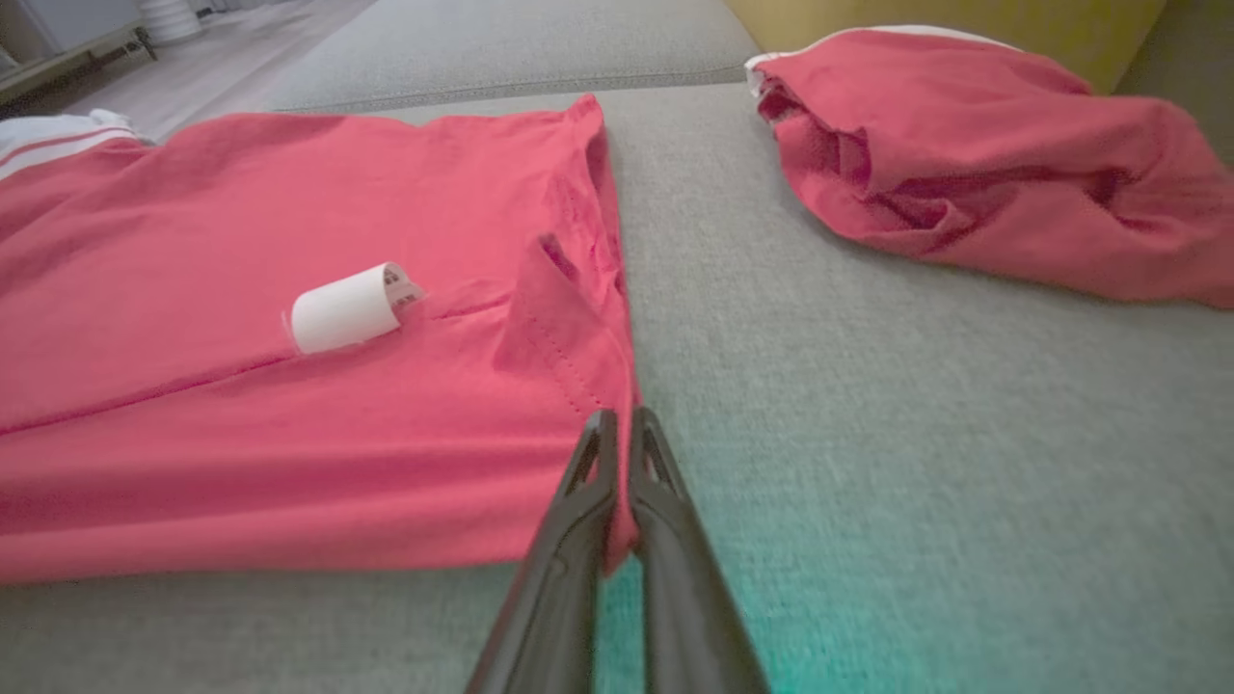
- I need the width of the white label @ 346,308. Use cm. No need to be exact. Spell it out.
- two centimetres
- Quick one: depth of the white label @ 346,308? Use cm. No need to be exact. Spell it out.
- thirteen centimetres
